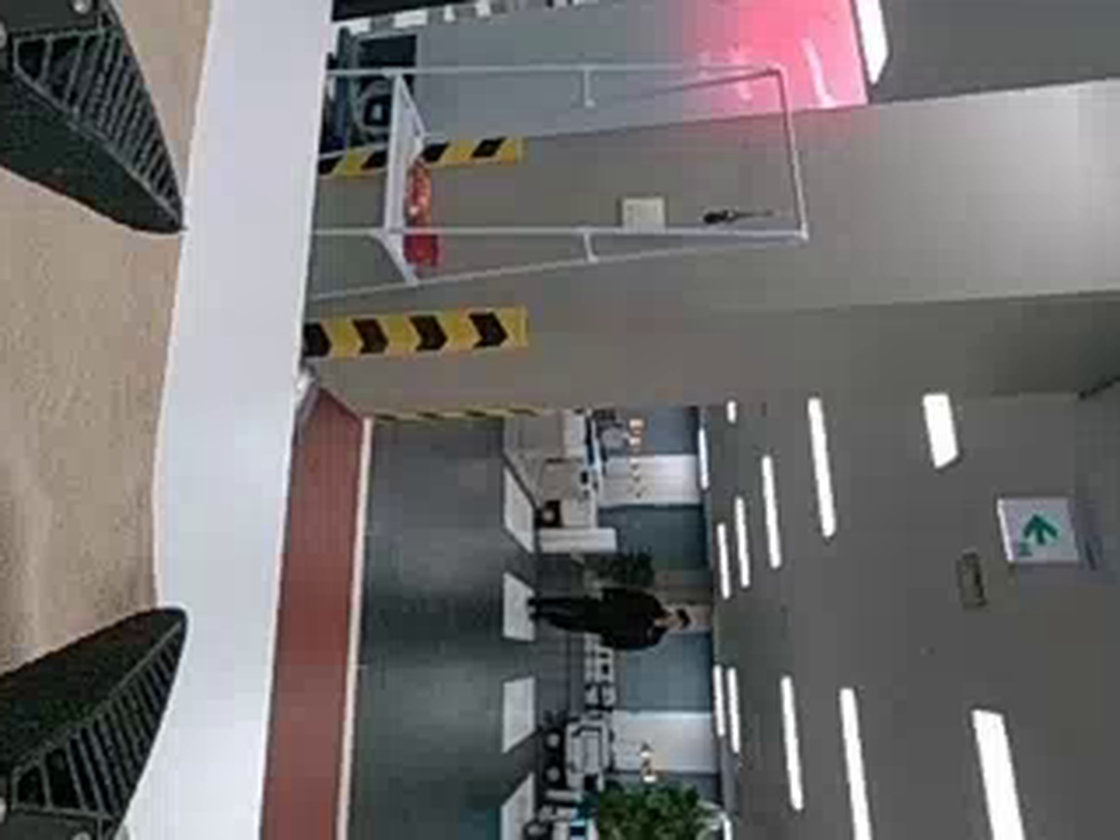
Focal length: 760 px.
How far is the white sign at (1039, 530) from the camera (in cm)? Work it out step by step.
Real size ≈ 22.3 cm
Edges: (1039, 498), (1039, 561)
Apparent size = 561 − 498 = 63 px
Distance = focal length × real size ÷ apparent size = 760 × 22.3 ÷ 63 = 269.0 cm
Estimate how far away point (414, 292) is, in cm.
235.0
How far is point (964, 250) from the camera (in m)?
2.079
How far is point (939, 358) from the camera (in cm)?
241.6
